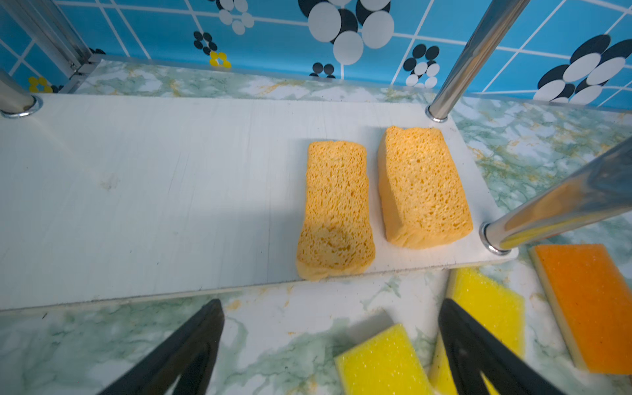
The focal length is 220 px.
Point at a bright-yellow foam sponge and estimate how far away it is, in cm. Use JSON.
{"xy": [380, 368], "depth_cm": 19.0}
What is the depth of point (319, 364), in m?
0.20
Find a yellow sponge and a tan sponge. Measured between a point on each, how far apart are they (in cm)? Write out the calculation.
Yellow sponge: pixel (492, 303), depth ≈ 22.7 cm
Tan sponge: pixel (336, 247), depth ≈ 16.2 cm
Offset in the image plane ≈ 17.6 cm
Depth offset = 22.7 − 16.2 = 6.5 cm
Distance = √(offset in the image plane² + depth offset²) = √(17.6² + 6.5²) = 18.8 cm
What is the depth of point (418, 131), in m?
0.23
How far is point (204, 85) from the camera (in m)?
0.36
